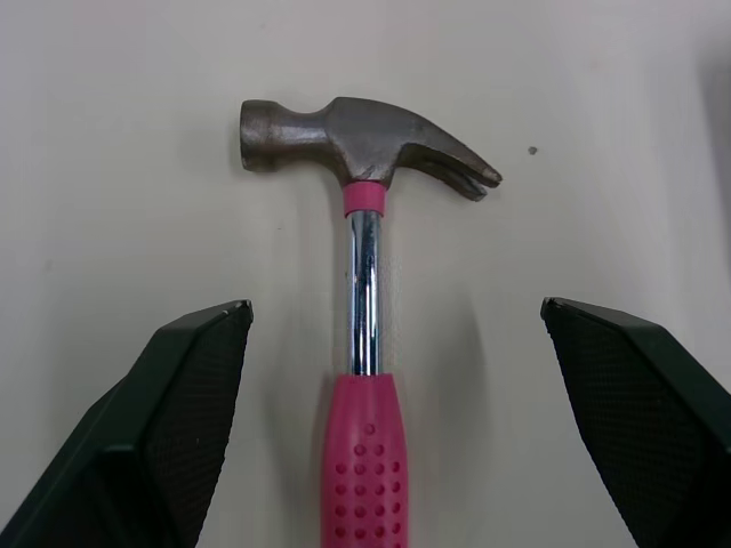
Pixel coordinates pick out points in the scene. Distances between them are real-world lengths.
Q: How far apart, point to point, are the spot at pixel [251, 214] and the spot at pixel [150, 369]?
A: 7.8 cm
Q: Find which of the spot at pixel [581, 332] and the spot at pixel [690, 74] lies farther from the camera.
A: the spot at pixel [690, 74]
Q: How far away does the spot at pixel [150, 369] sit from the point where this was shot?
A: 6.6 cm
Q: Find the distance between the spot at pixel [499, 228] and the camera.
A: 14.4 cm
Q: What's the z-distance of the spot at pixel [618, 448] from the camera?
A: 7.4 cm
